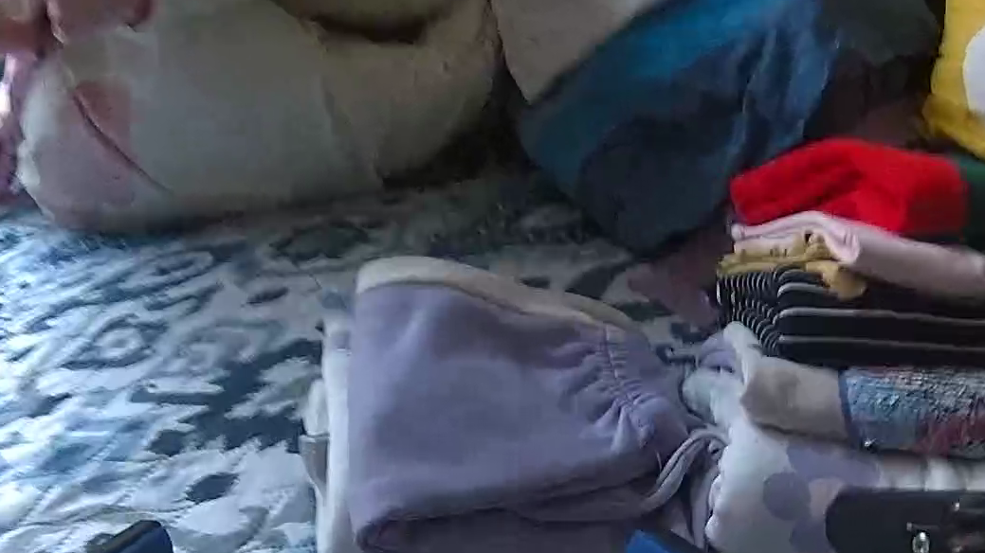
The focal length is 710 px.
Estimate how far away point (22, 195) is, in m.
0.910
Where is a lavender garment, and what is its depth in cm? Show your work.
Position in the image: (517, 442)
Edges: (349, 404), (681, 480)
Size in pixels = √((681 − 349)² + (480 − 404)²) = 341 px
Actual size ≈ 15.8 cm
Depth = focal length × actual size ÷ size in pixels = 710 × 15.8 ÷ 341 = 32.9 cm
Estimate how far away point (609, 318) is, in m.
0.423
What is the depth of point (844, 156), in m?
0.301
